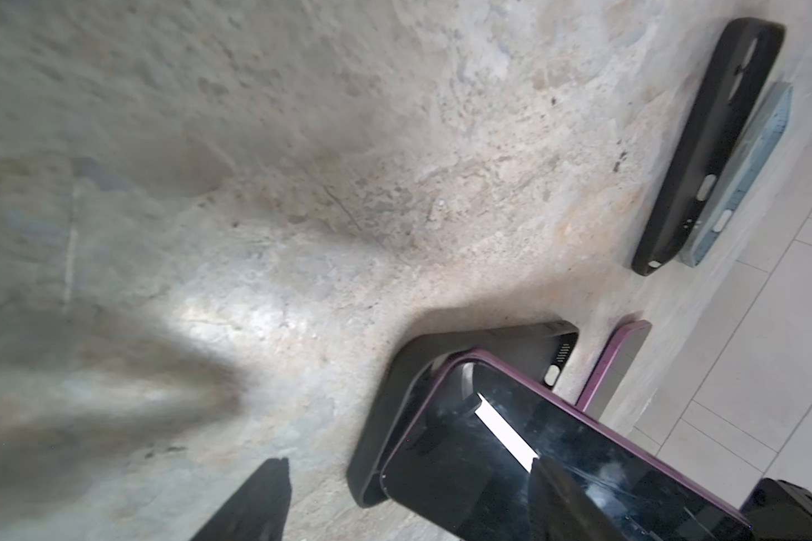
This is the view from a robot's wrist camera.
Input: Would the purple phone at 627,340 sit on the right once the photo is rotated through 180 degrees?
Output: no
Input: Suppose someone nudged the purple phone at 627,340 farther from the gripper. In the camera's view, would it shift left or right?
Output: right
